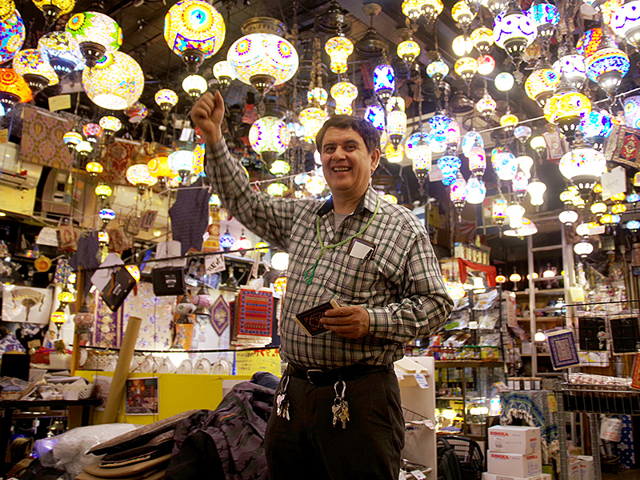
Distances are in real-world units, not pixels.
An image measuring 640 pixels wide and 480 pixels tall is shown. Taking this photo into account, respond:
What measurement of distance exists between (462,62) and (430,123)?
794mm

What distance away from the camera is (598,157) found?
12.4 ft

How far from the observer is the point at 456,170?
5373 millimetres

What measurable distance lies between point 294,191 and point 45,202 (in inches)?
162

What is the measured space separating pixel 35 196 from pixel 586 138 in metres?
7.85

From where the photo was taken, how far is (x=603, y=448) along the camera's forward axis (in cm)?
721

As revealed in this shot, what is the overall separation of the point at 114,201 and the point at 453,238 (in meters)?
6.30

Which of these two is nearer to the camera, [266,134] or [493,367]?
[266,134]

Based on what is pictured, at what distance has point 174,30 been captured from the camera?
3557mm

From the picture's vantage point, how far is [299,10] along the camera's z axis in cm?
592

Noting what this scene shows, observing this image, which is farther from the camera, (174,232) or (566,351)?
(174,232)

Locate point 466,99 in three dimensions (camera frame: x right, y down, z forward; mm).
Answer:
(1801, -1731, 6186)

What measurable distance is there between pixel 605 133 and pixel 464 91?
2.36 meters

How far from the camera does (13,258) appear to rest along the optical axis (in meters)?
8.45

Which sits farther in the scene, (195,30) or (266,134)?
(266,134)

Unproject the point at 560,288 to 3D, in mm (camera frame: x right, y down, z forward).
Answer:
(4664, 938, 9713)

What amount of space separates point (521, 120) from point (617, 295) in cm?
439

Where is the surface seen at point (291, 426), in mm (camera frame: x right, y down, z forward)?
(-77, 506, 1365)

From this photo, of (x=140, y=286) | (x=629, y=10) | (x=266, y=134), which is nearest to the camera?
(x=629, y=10)

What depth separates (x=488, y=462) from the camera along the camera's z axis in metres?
4.04

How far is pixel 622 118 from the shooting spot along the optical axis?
5317 mm

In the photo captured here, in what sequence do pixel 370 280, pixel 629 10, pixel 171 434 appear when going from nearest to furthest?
pixel 370 280 → pixel 171 434 → pixel 629 10

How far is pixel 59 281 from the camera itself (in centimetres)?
909
